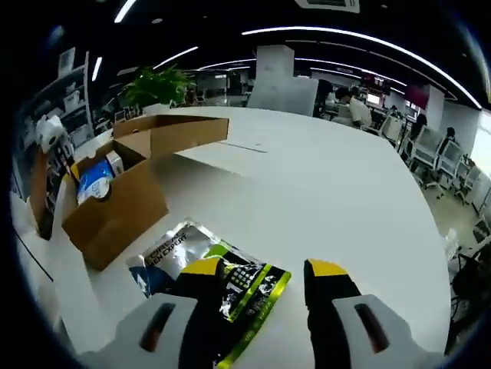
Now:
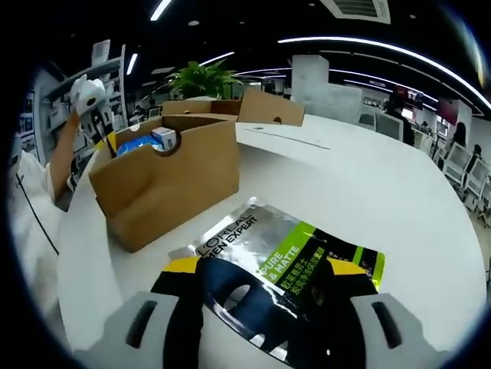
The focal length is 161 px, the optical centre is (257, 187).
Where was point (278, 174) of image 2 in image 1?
[208, 190]
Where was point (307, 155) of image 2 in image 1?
[242, 163]
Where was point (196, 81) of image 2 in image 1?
[148, 89]
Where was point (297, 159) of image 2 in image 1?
[230, 170]
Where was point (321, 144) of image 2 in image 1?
[263, 146]
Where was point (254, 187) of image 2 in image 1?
[184, 207]
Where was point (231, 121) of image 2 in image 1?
[147, 159]
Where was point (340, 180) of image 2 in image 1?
[267, 189]
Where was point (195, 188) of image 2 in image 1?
[133, 218]
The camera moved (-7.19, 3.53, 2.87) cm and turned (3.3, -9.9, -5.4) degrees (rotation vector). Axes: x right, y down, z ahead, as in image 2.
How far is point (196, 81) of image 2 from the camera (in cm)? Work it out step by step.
In image 1: (148, 89)
Lens distortion: too large to triangulate
Depth by eye: about 62.9 cm
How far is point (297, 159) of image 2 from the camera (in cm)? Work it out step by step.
In image 1: (230, 170)
Lens distortion: small
With the camera's turn undone = (230, 170) rotated by (-3.3, 9.9, 5.4) degrees = (259, 178)
Shift in x = 259 - 297 = -38 px
Pixels from centre = 259 - 257 = 2 px
Depth = (focal length * move right - pixels from centre * move ahead) / shift = (161 * (-7.19) - 2 * 2.87) / (-38) = (-1157.59 - 5.74) / (-38) = -1163.33 / (-38) = 30.6 cm
